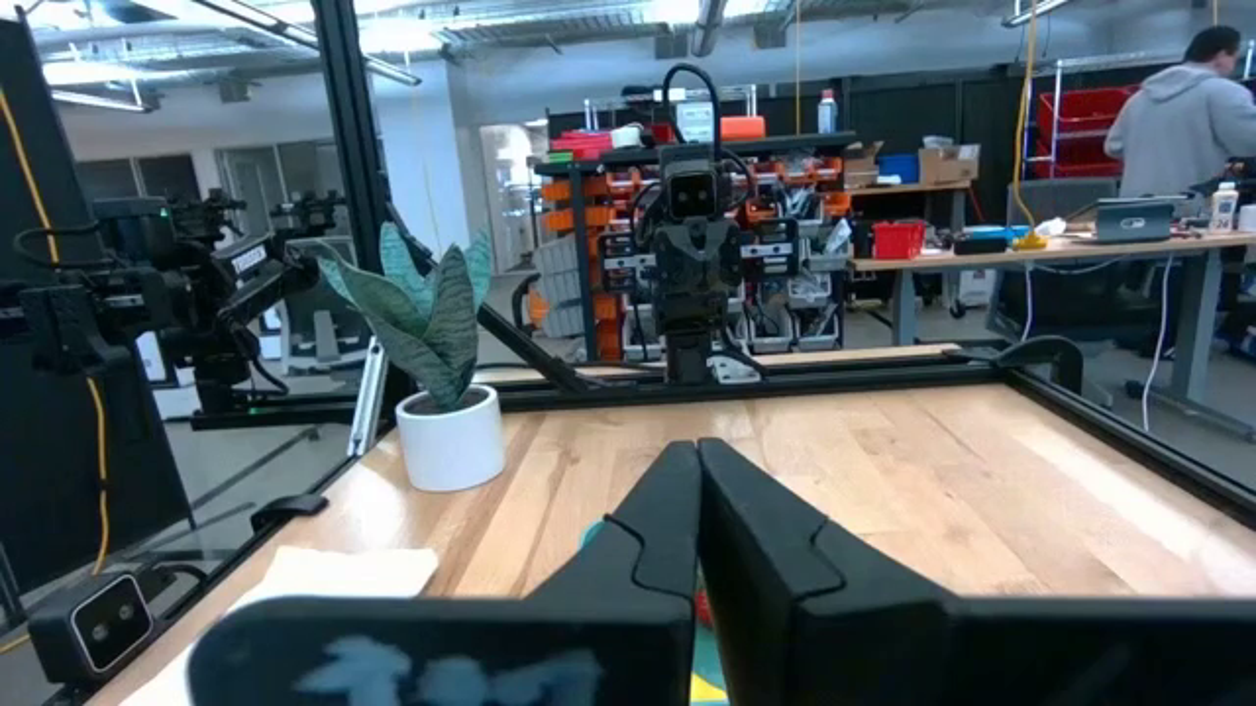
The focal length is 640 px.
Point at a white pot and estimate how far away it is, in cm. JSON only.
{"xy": [452, 442], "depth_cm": 56.7}
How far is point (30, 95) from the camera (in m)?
1.85
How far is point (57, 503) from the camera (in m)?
2.01
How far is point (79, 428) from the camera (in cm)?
208.8
